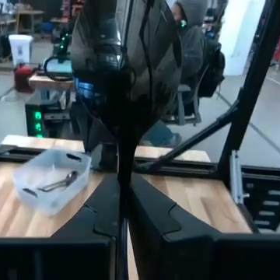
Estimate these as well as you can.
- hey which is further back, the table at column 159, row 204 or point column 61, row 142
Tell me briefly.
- Point column 61, row 142.
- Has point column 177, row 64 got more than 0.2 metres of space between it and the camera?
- No.
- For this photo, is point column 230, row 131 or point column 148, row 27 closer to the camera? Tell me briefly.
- Pretty sure it's point column 148, row 27.
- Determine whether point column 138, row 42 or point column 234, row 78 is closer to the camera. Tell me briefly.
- Should be point column 138, row 42.
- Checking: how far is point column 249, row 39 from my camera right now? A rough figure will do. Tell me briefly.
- Looks like 5.03 metres.
